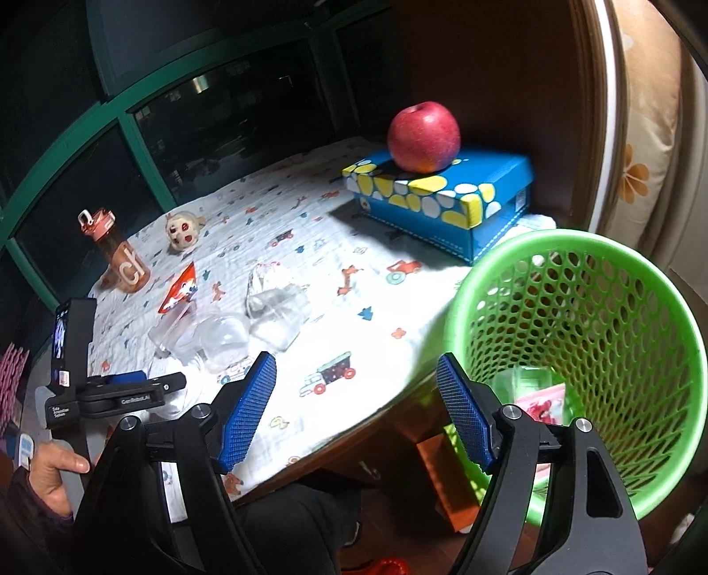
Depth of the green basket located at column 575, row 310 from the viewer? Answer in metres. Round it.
~0.25 meters
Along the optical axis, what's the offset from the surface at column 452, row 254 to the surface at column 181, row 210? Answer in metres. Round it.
~0.34 meters
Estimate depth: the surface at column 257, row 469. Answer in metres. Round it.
~0.18 meters
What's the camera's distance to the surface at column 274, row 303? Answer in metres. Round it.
~0.31 meters
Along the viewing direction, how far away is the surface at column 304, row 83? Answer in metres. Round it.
~0.66 meters
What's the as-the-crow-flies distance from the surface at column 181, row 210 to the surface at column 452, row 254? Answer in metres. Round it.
~0.72 meters
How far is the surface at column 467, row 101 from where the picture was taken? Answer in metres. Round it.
~0.30 meters
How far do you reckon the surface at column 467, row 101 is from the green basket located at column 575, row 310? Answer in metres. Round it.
~0.31 meters
